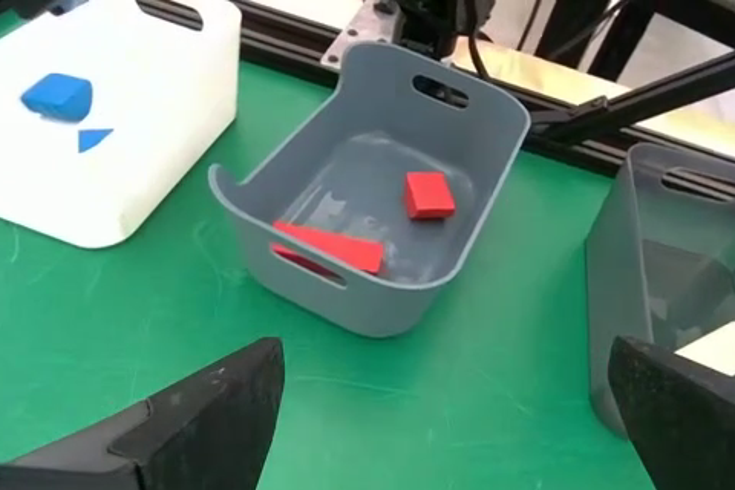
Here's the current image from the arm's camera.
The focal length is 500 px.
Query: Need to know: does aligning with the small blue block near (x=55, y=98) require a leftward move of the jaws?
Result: Yes.
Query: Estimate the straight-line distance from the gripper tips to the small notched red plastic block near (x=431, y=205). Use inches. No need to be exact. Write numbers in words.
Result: Ten inches.
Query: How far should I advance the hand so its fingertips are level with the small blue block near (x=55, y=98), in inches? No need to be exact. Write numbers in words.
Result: Eleven inches.
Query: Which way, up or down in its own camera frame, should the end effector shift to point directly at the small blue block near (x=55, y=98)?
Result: Up.
